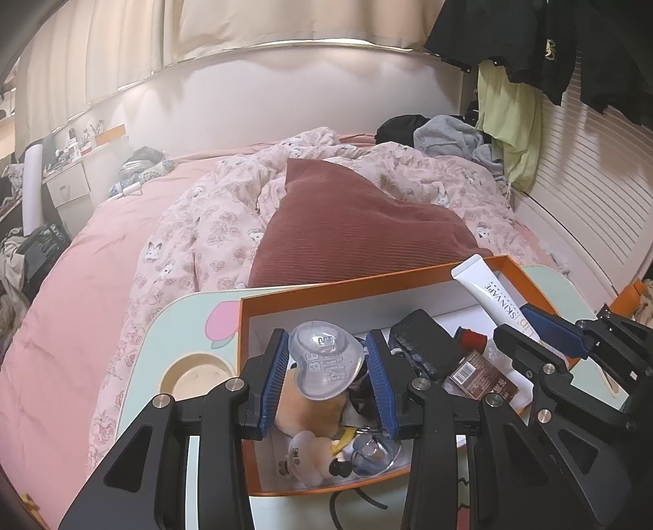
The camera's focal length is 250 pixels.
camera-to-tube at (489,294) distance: 133 millimetres.
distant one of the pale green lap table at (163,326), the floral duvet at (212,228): The floral duvet.
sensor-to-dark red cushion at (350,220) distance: 293 millimetres.
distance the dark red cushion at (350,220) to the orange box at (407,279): 131 millimetres.
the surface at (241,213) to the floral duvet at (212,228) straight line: 83 millimetres.
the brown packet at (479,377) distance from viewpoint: 153 millimetres.
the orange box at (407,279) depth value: 185 millimetres.
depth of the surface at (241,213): 540 millimetres.
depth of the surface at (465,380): 155 millimetres.
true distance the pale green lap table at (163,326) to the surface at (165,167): 1148 millimetres.
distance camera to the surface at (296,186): 359 millimetres.
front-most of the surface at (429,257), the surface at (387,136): The surface at (429,257).
